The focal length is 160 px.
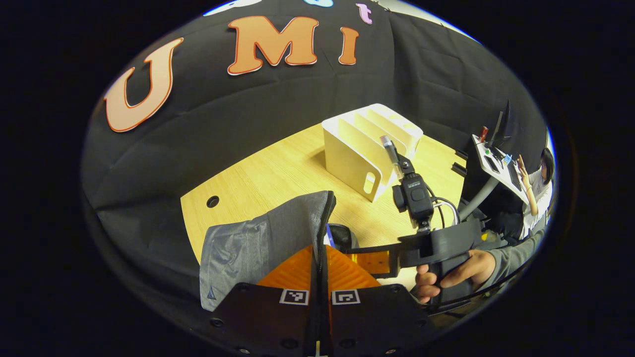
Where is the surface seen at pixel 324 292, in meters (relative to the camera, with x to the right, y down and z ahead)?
(0.004, 0.070, 0.067)

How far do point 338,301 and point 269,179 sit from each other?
0.588 meters

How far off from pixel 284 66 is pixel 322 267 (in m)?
0.776

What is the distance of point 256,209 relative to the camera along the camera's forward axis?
50.2cm

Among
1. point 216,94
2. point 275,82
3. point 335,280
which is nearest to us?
point 335,280

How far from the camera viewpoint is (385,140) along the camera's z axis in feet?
0.903

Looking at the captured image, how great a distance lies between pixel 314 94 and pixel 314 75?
13.0 centimetres

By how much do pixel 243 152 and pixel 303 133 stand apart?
0.348 m

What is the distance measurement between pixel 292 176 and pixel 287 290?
55.8 centimetres

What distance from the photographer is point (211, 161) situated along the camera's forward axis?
591 mm

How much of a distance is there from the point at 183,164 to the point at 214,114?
0.268 m

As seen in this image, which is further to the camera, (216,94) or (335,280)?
(216,94)

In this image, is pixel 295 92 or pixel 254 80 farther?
pixel 295 92

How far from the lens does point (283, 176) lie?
0.612 m

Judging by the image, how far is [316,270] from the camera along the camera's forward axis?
3.64 inches

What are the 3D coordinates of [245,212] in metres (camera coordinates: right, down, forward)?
(-0.243, 0.122, 0.495)

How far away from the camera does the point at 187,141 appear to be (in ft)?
1.461

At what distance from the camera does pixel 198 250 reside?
0.386m

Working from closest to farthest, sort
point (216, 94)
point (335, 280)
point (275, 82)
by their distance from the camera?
point (335, 280) < point (216, 94) < point (275, 82)

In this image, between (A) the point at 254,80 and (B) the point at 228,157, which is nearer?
(A) the point at 254,80

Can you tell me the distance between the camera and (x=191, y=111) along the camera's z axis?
385mm

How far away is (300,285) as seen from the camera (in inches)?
2.91

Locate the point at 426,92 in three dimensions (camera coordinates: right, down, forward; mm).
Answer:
(800, -740, 770)
